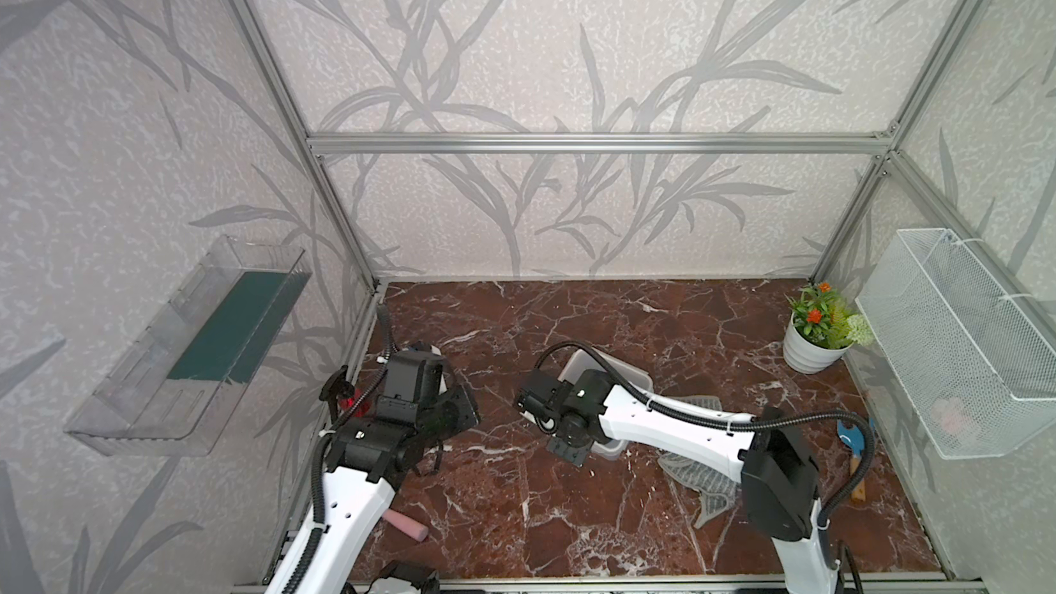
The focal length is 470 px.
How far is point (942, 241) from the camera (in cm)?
81.5
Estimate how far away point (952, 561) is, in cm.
84.1
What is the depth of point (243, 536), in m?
0.804
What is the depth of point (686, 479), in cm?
88.6
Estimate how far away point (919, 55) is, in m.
0.852
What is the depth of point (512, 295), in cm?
120.1
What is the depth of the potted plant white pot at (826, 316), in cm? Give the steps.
Endpoints: (799, 287), (853, 345)
True size ≈ 15.6 cm
Apparent size = √((853 - 799)² + (345 - 287)²) = 79 px
Depth = focal length · true size / apparent size = 470 · 15.6 / 79 = 92.8 cm
